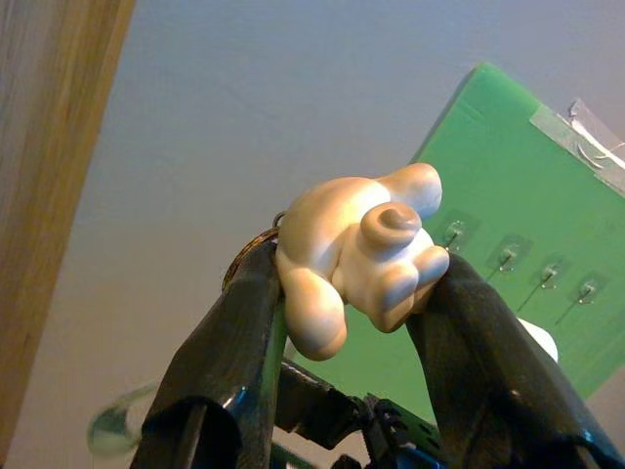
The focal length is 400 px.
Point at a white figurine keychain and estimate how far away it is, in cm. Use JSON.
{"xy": [355, 248], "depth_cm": 8.2}
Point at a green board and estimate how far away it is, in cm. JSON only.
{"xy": [528, 195], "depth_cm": 44.8}
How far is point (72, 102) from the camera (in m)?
0.365
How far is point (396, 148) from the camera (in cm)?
40.8
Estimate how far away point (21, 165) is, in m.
0.426
